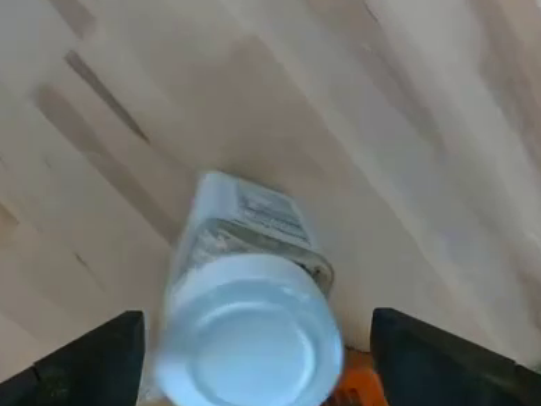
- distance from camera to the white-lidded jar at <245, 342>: 0.10 m
